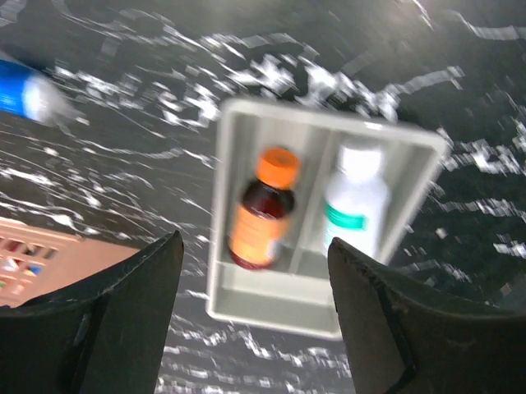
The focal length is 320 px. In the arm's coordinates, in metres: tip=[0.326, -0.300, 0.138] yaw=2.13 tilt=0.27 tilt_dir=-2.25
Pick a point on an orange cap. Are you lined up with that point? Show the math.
Orange cap: pixel (278, 166)
Going straight down, the gripper lands at: (267, 146)
Offset right in the image ~ 0.008 m
Offset up in the image ~ -0.008 m
Image right, in the arm's axes = (cos(yaw), sin(yaw)) = (cos(2.13), sin(2.13)) = (-0.531, 0.848)
Image up, in the arm's axes = (-sin(yaw), cos(yaw)) = (-0.848, -0.531)
Move = offset right * image right + offset up * image up = 0.008 * (-0.531, 0.848) + (-0.008) * (-0.848, -0.531) = (0.003, 0.011) m
Target = tip + move = (0.326, -0.300) + (0.003, 0.011) = (0.329, -0.289) m
Distance to move = sqrt(0.003**2 + 0.011**2) = 0.011 m
Lined up (within 0.02 m)? 0.011 < 0.02, so yes
